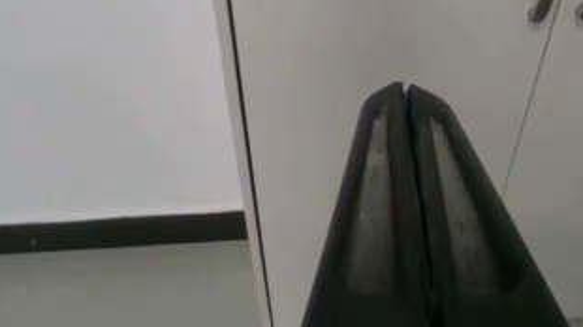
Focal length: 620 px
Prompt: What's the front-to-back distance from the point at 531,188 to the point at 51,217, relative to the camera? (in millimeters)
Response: about 468 mm

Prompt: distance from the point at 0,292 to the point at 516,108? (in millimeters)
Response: about 967 mm

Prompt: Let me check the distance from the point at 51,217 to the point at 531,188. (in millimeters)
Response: about 840 mm

